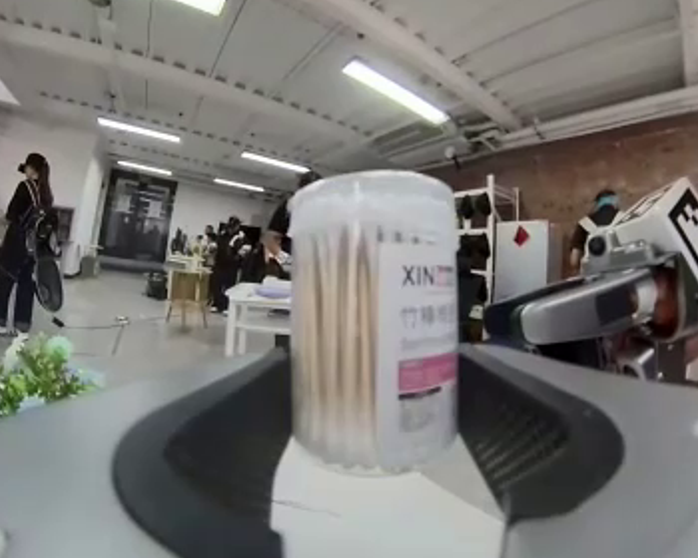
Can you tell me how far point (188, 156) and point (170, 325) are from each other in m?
3.523

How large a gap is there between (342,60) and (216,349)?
3.134 meters

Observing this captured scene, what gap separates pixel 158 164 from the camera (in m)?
5.111

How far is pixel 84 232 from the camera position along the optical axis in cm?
470.3

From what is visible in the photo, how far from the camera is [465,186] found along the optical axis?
3662mm

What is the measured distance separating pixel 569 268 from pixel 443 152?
2151mm

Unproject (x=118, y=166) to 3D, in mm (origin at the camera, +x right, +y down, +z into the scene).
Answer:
(-4719, -2020, 4922)

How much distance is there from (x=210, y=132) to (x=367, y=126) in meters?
2.705

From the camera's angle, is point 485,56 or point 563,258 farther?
point 563,258

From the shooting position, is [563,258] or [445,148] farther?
[445,148]

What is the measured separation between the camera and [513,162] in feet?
10.190

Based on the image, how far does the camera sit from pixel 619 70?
5.444 feet

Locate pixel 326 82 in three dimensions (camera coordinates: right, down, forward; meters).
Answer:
(-0.266, -2.062, 2.706)

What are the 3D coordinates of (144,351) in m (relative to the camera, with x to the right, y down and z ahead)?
(-1.859, 0.746, 2.532)

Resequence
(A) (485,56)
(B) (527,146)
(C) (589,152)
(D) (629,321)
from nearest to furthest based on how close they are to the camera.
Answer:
1. (D) (629,321)
2. (A) (485,56)
3. (C) (589,152)
4. (B) (527,146)

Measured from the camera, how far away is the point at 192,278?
3889mm

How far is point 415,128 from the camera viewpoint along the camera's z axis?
3.450 metres

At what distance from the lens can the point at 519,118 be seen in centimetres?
290.4

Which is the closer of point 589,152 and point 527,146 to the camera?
point 589,152

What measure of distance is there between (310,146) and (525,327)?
16.302 feet

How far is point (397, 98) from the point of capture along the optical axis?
90.01 inches

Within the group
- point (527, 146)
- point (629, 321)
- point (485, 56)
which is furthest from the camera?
point (527, 146)

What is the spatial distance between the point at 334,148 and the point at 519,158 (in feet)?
9.262
